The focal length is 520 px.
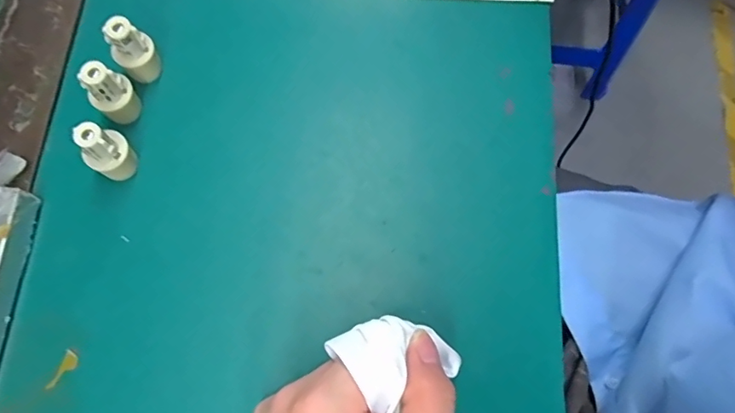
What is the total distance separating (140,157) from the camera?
1.009 feet

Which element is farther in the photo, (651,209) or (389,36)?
(651,209)

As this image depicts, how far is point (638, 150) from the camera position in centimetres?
126.0

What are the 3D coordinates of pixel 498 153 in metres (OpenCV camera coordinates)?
(0.081, -0.032, 0.317)

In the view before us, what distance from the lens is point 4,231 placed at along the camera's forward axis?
26.7 cm

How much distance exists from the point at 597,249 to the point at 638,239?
3.1 centimetres

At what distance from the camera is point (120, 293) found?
0.934 ft

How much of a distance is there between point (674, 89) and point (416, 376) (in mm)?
1249

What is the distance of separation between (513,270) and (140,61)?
9.85 inches

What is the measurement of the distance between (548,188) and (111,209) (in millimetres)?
256

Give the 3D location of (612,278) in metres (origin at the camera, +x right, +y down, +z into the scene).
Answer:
(0.177, 0.052, 0.373)

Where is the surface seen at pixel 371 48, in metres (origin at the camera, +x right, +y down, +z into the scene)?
(0.003, -0.102, 0.330)

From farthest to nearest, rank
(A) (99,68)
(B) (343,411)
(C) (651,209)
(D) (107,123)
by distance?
(C) (651,209) → (D) (107,123) → (A) (99,68) → (B) (343,411)

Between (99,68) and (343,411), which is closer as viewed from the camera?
(343,411)

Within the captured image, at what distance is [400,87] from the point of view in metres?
0.327

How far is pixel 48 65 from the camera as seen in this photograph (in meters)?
0.320

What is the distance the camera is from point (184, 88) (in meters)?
0.320

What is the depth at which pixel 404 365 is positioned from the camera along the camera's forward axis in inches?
8.50

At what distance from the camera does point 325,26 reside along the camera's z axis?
33.2 cm

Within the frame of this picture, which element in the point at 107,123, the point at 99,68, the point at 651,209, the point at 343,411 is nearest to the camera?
the point at 343,411

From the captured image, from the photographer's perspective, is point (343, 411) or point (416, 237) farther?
point (416, 237)

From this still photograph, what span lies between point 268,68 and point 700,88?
3.921ft

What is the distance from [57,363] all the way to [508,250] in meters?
0.254
